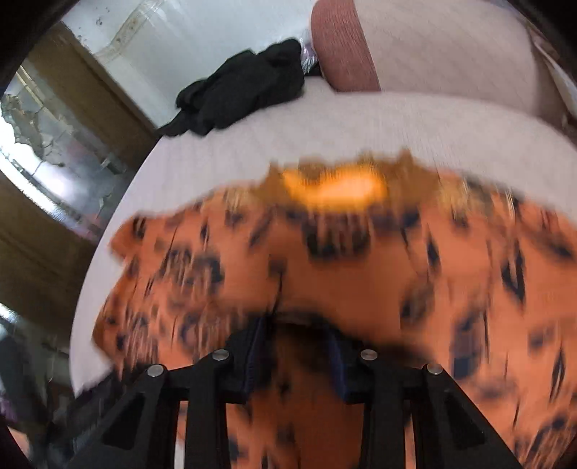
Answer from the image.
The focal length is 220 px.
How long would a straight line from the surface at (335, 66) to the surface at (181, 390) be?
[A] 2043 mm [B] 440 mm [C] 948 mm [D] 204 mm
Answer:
[B]
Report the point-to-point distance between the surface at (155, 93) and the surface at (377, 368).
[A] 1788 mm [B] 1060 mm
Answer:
[B]
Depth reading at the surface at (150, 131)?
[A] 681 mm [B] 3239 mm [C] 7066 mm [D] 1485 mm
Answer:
[A]
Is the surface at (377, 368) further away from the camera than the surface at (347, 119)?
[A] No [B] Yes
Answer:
[A]
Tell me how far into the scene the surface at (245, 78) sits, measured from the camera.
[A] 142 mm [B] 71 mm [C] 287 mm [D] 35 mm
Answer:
[C]
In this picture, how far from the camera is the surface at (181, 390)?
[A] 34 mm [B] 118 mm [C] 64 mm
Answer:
[C]
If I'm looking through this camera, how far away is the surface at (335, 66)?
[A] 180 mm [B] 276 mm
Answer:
[B]
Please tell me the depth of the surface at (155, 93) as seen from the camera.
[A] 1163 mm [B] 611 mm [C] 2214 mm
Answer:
[B]
